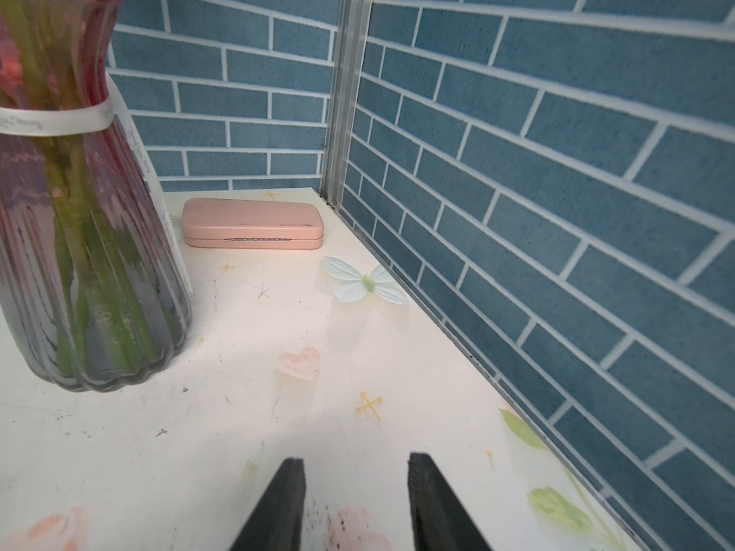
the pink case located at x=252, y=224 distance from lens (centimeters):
38.3
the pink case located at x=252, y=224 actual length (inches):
6.6
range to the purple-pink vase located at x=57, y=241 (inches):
6.4
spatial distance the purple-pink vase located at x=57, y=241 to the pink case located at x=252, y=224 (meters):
0.228
